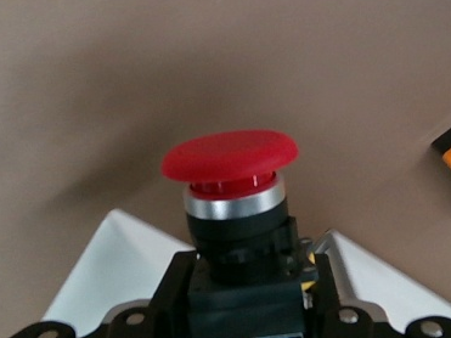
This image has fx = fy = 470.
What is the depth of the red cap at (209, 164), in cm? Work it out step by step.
Real span ≈ 3.5 cm
Endpoints: (162, 164), (286, 164)
Span in pixels = 286 - 162 = 124 px
Depth = focal length * real span / span in pixels = 470 * 3.5 / 124 = 13.3 cm
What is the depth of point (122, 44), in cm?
43.7
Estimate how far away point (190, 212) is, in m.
0.132
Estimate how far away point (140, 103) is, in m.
0.453
